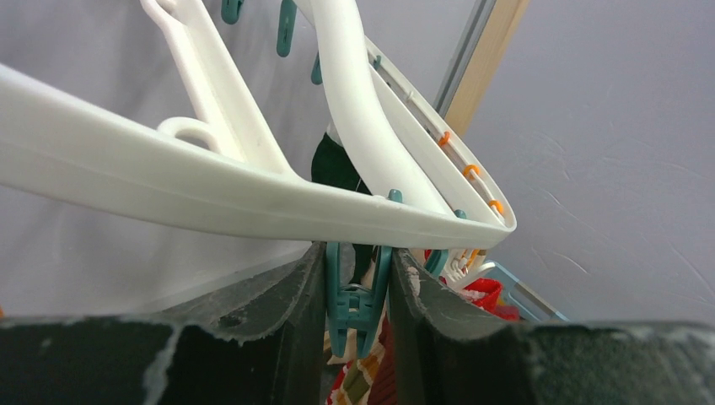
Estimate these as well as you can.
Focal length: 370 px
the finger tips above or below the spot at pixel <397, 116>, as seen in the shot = below
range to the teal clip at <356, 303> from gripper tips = 23 millimetres
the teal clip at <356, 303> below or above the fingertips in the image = below
